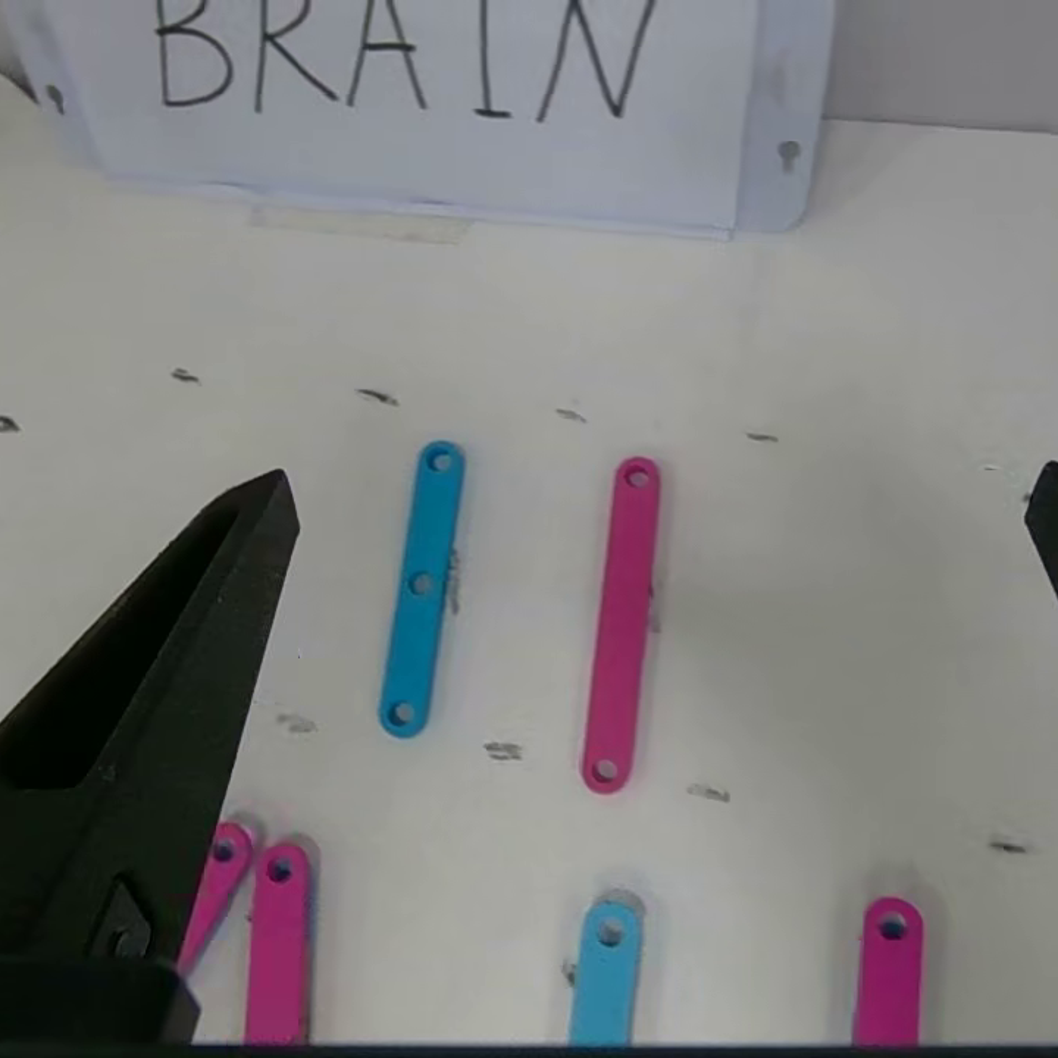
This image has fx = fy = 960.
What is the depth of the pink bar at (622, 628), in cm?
36.4
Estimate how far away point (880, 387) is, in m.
0.380
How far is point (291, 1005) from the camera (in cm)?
33.2
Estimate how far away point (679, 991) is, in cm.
32.9
